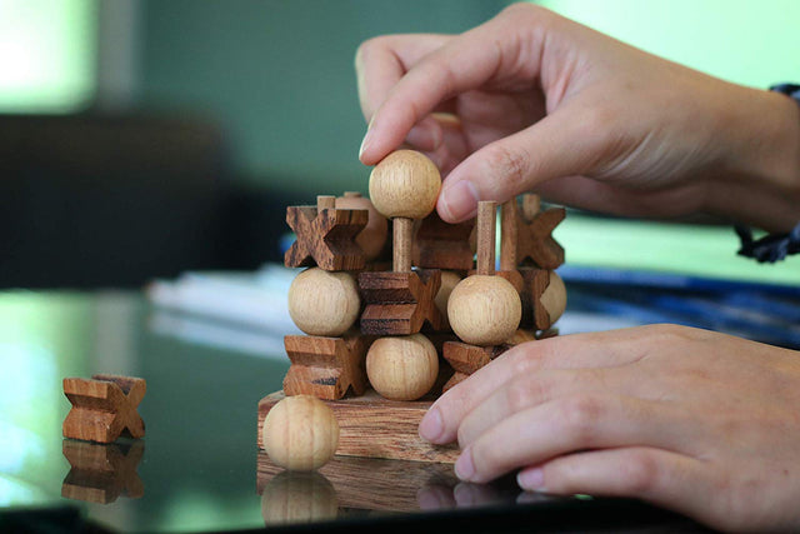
how far is it the light wooden ball at 300,433 to the wooden tic tac toe game at 404,310
[m] Just the number. 0.070
how far is it the surface at 456,51 to the dark wood x-shaped piece at 399,302
[m] Just the number. 0.172
how far is it the surface at 764,174 to the surface at 585,359
[m] Just the number. 0.287
Camera-to-dark wood x-shaped piece at 399,302 range, in m? Just the number. 0.441
Tell me how far into the scene the wooden tic tac toe game sits, measured from the camera. [m] Just the number. 0.438
What's the range from the camera to the light wooden ball at 300,433, in m? Just the number. 0.386
Let me know the depth of the surface at 784,156. [m] Just the number. 0.660
Find which of the surface at 585,359 and the surface at 456,51 lies farther from the camera. surface at 456,51
